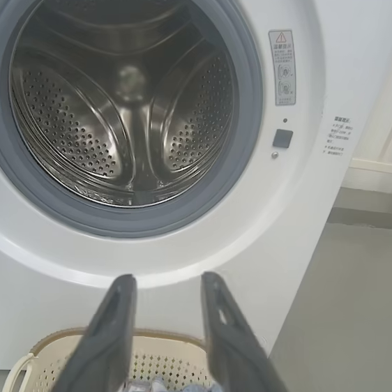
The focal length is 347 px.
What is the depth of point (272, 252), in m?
0.49
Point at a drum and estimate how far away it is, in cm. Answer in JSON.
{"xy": [129, 118], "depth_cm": 44.4}
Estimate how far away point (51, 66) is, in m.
0.38
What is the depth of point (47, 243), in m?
0.47
